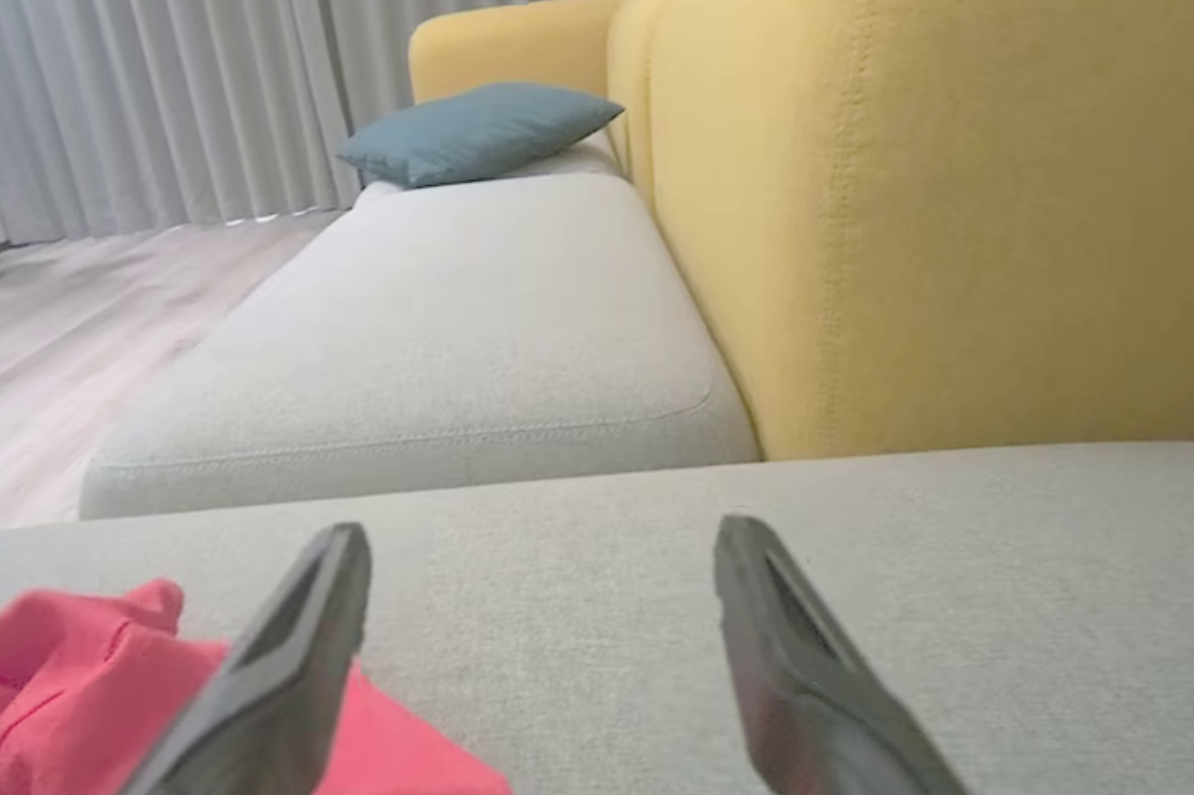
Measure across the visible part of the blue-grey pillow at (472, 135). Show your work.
Real size ≈ 52.4 cm
Edge pixels: (359, 168), (602, 98)
Size in pixels = √((602 - 359)² + (168 - 98)²) = 253 px
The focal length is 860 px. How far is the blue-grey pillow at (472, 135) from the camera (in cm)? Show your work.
Distance = focal length × real size / size in pixels = 860 × 52.4 / 253 = 178.1 cm
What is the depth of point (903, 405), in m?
0.572
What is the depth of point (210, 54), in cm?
352.6
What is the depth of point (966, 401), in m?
0.562
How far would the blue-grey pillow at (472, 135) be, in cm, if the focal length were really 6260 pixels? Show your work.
Distance = focal length × real size / size in pixels = 6260 × 52.4 / 253 = 1296.5 cm
